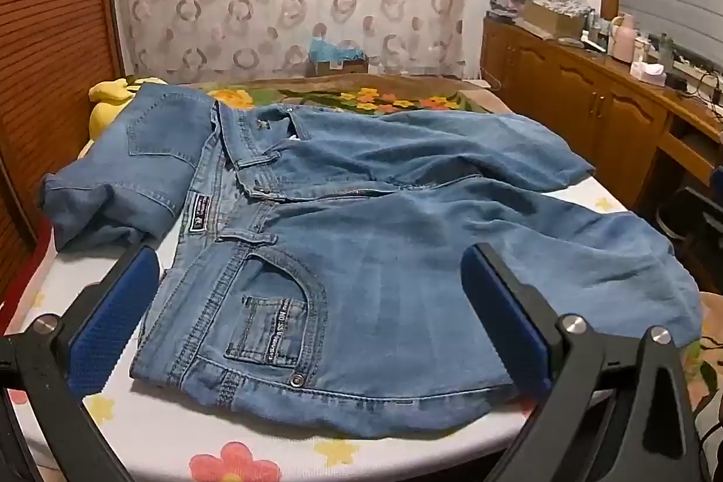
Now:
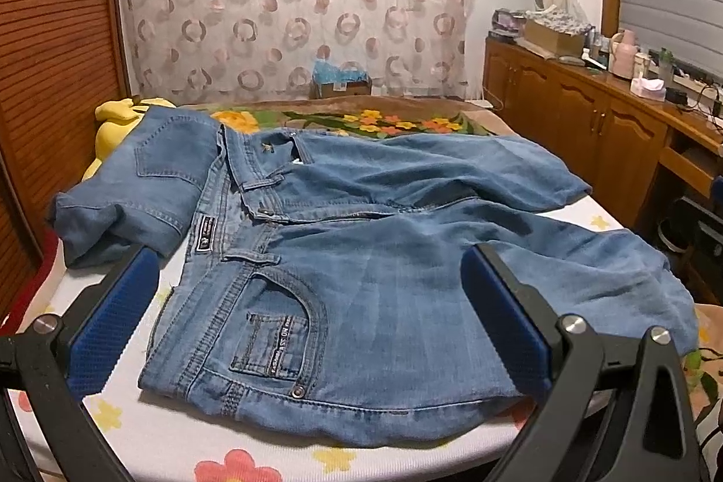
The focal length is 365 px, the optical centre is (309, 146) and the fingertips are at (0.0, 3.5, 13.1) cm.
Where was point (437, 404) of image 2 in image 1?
[442, 393]
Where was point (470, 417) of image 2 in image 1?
[478, 406]
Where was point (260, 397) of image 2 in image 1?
[257, 386]
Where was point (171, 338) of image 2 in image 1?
[163, 324]
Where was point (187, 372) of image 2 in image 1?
[180, 361]
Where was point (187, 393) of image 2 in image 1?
[180, 383]
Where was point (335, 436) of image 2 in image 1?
[337, 427]
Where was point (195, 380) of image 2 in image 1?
[189, 368]
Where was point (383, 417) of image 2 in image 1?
[387, 406]
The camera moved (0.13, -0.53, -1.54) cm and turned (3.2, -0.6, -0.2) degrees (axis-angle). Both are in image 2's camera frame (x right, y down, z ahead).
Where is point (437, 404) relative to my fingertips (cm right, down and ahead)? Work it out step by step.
Match in image 1: (442, 393)
Lens distortion: too large to triangulate
Depth by eye ≈ 18.7 cm
Right of the camera ≈ 8.5 cm
Down from the camera ≈ 17.3 cm
Offset = (right, down, depth) - fingertips = (8.5, 17.3, 18.7) - (0.0, 3.5, 13.1) = (8.5, 13.8, 5.6) cm
If I closed now, would that point be between the fingertips? no
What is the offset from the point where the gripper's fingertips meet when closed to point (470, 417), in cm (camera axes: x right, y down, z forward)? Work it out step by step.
Match in image 1: (478, 406)
Lens distortion: too large to triangulate
Depth by eye ≈ 17.5 cm
Right of the camera ≈ 10.8 cm
Down from the camera ≈ 18.1 cm
Offset = (right, down, depth) - fingertips = (10.8, 18.1, 17.5) - (0.0, 3.5, 13.1) = (10.8, 14.6, 4.4) cm
If I closed now, would that point be between the fingertips? no
